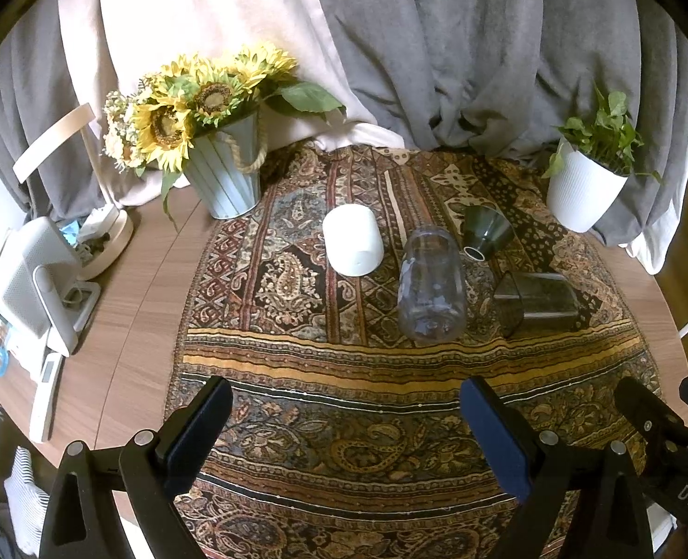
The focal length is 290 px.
distance from camera to the dark green cup at 486,230 (cm): 32.7
the potted plant at 581,191 depth value (cm): 33.3
sensor-to-smoky square cup at 535,302 distance (cm): 24.9
farther object (the patterned cloth at 349,400 | the sunflower pot at 223,181): sunflower pot
the white cup at 353,244 z distance from camera (cm): 30.9
the dark green cup at 486,230 ↔ the white cup at 353,244 distance (cm): 17.3
